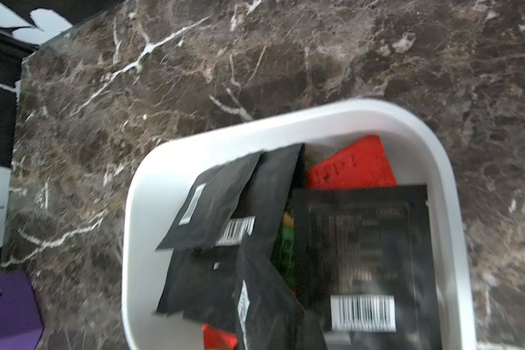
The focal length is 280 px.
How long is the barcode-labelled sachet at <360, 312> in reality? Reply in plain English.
Estimated 3.6 centimetres.
